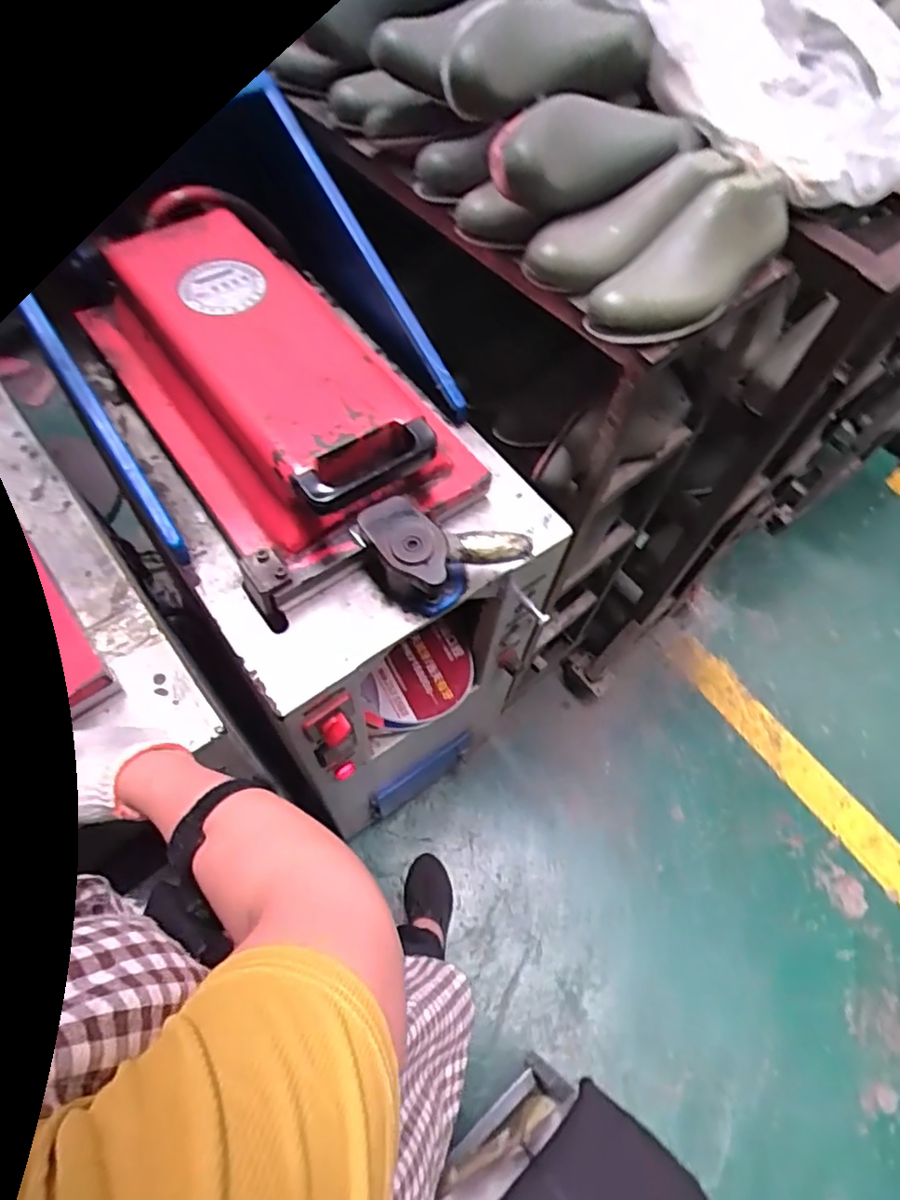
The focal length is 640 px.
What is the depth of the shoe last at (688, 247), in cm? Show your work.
Endpoints: (602, 340), (777, 180)
Actual size ≈ 23.1 cm
Apparent size = √((777 − 602)² + (340 − 180)²) = 237 px
Distance from the camera = focal length × actual size ÷ apparent size = 640 × 23.1 ÷ 237 = 62.4 cm
